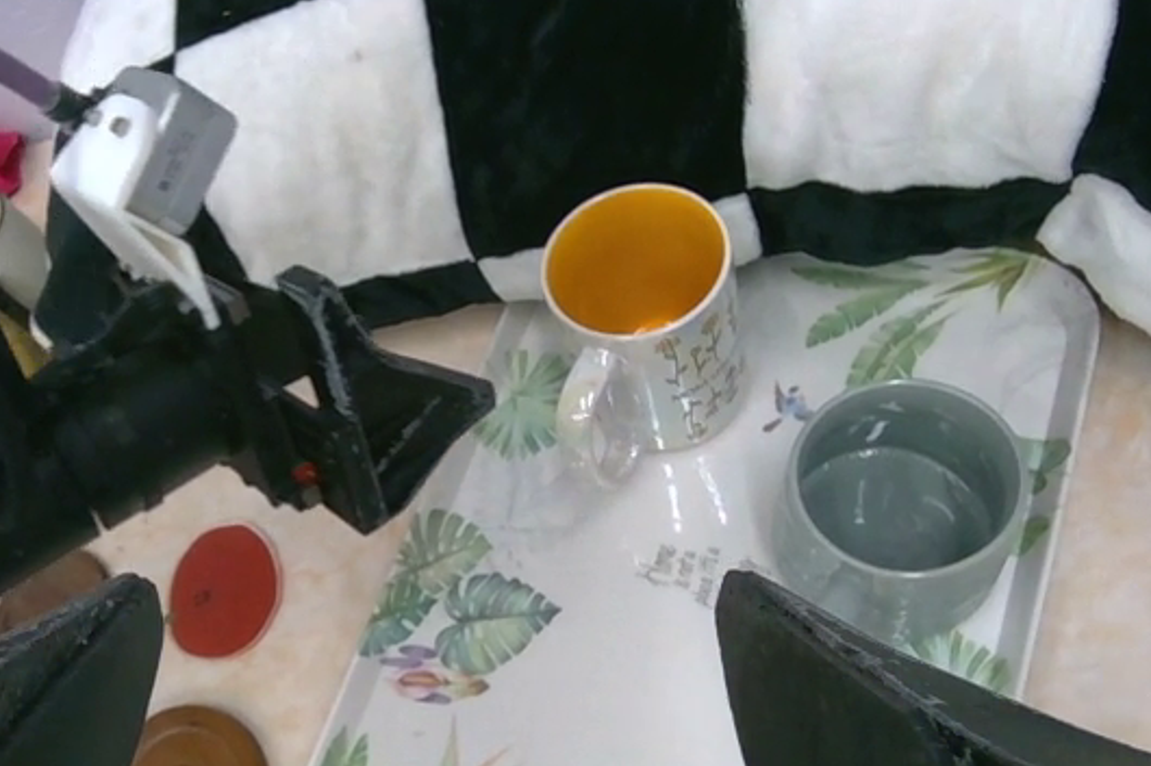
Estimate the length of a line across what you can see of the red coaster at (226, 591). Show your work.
Real size ≈ 8.2 cm
Edges: (224, 526), (224, 656)
Size in pixels = 656 - 526 = 130 px
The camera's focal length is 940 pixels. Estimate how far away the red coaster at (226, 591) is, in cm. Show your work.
Distance = focal length × real size / size in pixels = 940 × 8.2 / 130 = 59.3 cm
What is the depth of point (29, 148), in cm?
82.9
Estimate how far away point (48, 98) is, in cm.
29.1
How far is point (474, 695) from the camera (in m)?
0.494
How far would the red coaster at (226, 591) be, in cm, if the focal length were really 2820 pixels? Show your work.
Distance = focal length × real size / size in pixels = 2820 × 8.2 / 130 = 177.9 cm
